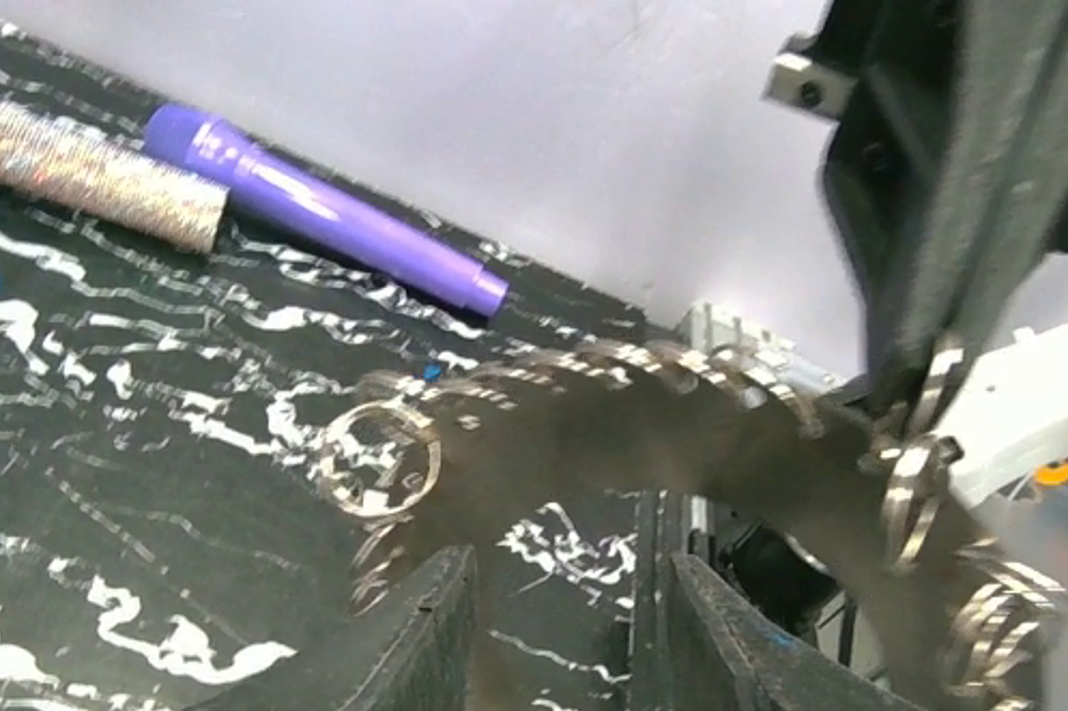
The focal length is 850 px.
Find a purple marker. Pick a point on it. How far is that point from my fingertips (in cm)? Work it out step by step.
Where the fingertips would meet: at (568, 569), depth ~ 14.9 cm
Purple marker: at (327, 211), depth ~ 52.6 cm
Forward = object depth - fingertip depth = 52.6 - 14.9 = 37.7 cm
Right of the fingertips ~ -15.6 cm
Down from the fingertips ~ -17.8 cm
Total distance = sqrt(forward**2 + right**2 + down**2) = sqrt(37.7**2 + (-15.6)**2 + (-17.8)**2) = 44.5 cm
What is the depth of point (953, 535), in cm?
13.0
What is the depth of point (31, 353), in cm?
39.8
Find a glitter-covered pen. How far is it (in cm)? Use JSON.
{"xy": [59, 149], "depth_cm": 44.9}
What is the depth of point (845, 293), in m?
0.690
